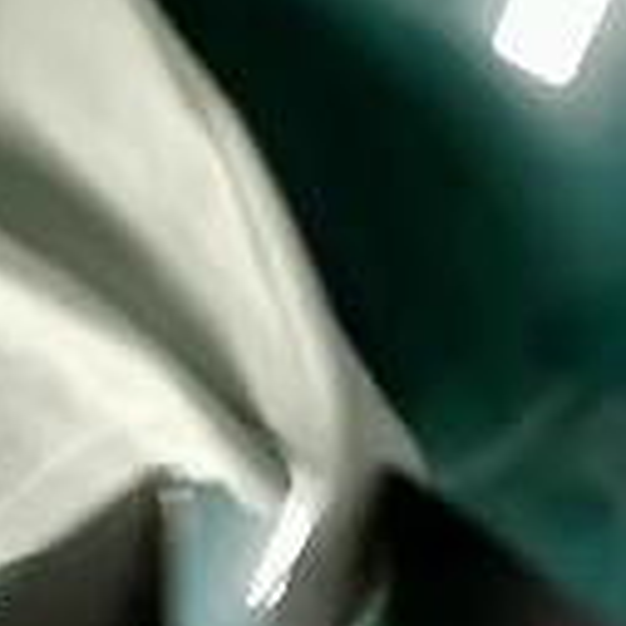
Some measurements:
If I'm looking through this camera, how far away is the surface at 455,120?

roughly 157 mm

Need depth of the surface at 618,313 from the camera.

roughly 156 mm

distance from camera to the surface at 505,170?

roughly 156 mm

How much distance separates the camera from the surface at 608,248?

roughly 153 mm

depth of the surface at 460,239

roughly 164 mm

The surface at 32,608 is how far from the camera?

roughly 114 mm

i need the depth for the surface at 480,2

roughly 148 mm

